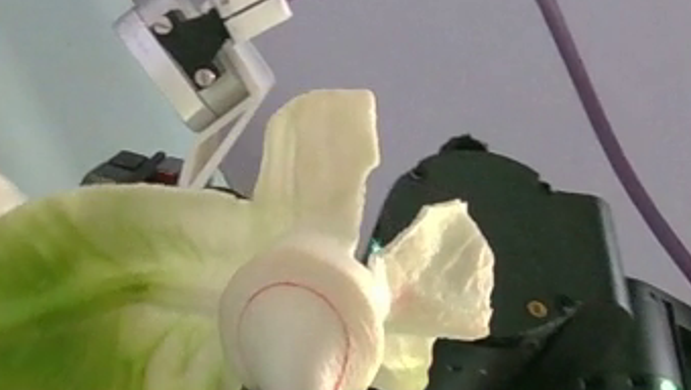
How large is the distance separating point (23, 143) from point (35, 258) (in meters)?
0.532

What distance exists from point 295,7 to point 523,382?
1.981 ft

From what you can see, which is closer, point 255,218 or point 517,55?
point 255,218

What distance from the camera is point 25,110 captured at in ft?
2.139

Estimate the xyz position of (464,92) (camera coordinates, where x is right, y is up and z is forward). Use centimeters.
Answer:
(10.2, 8.7, 77.5)

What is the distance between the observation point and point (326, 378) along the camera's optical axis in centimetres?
12.1

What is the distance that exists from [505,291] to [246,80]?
10.0 cm

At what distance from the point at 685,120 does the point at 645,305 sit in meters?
0.453

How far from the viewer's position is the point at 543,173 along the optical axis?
2.517 ft

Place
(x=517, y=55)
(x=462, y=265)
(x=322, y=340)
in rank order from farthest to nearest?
(x=517, y=55) > (x=462, y=265) > (x=322, y=340)

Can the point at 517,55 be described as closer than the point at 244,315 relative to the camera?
No

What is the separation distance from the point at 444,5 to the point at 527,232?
1.833 feet

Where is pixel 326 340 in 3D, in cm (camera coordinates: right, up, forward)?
(-0.3, -2.1, 12.2)

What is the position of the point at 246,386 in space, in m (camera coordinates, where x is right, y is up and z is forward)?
(-0.014, -0.028, 0.125)

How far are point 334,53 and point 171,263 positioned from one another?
0.687m

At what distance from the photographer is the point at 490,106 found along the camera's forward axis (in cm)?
76.9

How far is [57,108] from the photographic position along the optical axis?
0.680 m

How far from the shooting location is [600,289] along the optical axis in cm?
22.7

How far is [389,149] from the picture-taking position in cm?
81.7

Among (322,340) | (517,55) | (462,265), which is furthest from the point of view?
(517,55)

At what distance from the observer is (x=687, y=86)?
0.715 metres

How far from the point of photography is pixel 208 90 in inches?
10.44
